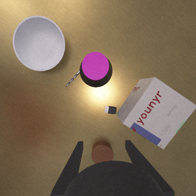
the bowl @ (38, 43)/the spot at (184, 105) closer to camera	The spot at (184, 105).
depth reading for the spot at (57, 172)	26.6 cm.
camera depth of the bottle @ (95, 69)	11.9 cm.
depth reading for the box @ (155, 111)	18.1 cm.
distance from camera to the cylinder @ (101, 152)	23.8 cm.
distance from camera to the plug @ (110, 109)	24.1 cm.
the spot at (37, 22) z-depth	21.5 cm.
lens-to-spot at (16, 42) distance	21.5 cm.
